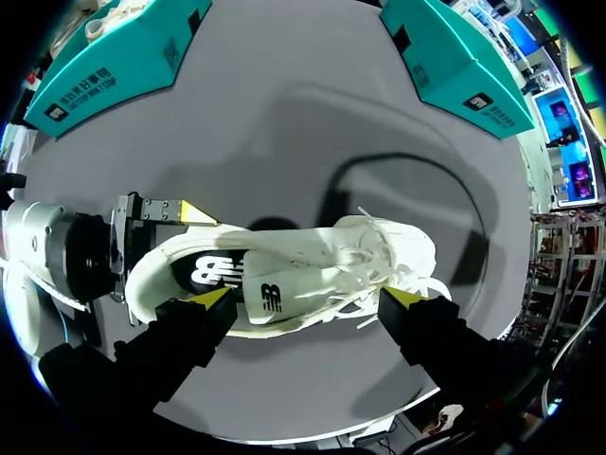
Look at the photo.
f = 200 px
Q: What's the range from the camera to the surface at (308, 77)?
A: About 23.0 cm
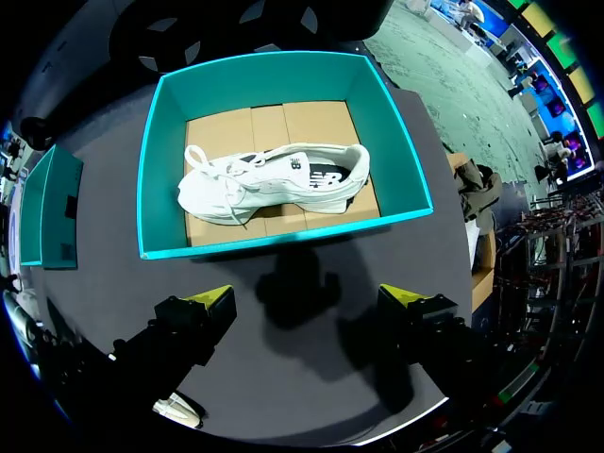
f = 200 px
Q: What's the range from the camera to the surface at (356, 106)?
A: About 35.5 cm
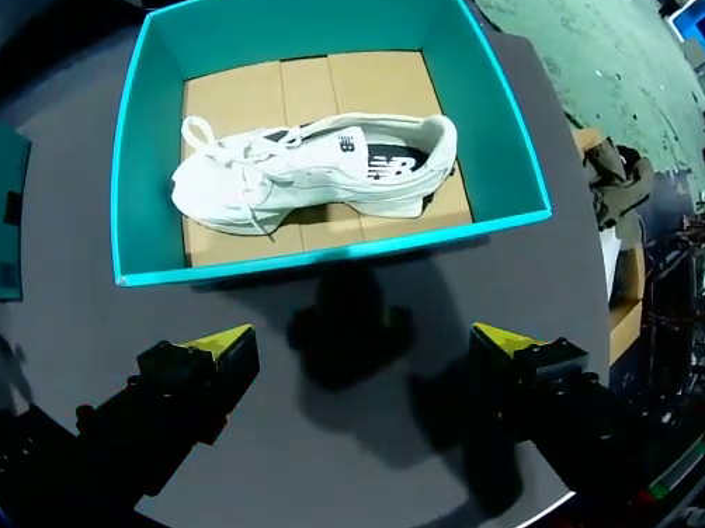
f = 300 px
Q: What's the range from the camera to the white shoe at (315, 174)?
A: About 23.4 cm
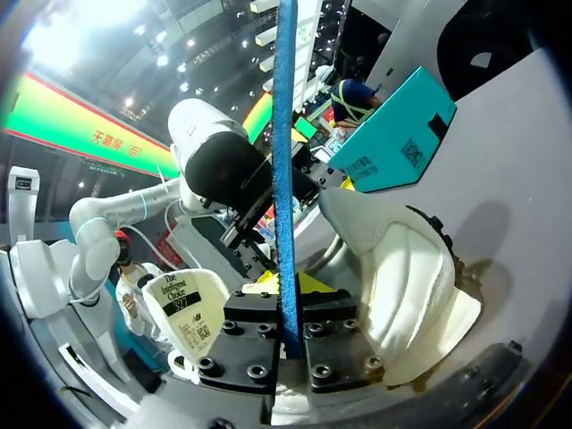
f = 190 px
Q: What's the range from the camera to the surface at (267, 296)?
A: About 8.4 cm
